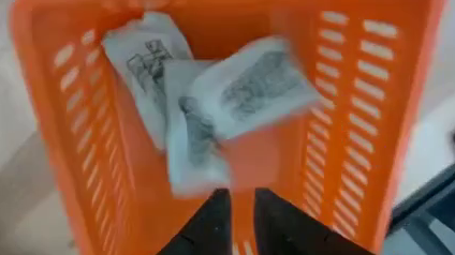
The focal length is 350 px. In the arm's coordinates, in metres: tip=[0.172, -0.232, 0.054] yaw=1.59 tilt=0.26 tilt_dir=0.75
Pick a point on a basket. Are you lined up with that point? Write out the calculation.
Basket: at (64, 135)
Where the gripper would land: (214, 136)
Offset right in the image ≈ -0.049 m
Offset up in the image ≈ 0.025 m
Image right, in the arm's axes = (cos(yaw), sin(yaw)) = (cos(1.59), sin(1.59)) = (-0.019, 1.000)
Image up, in the arm's axes = (-sin(yaw), cos(yaw)) = (-1.000, -0.019)
Move = offset right · image right + offset up · image up = -0.049 · (-0.019, 1.000) + 0.025 · (-1.000, -0.019) = (-0.024, -0.049) m
Goal = tip + move = (0.172, -0.232) + (-0.024, -0.049) = (0.148, -0.281) m
Distance to move = √((-0.024)² + (-0.049)²) = 0.055 m
Lined up (within 0.02 m)? 0.055 ≥ 0.02, so no
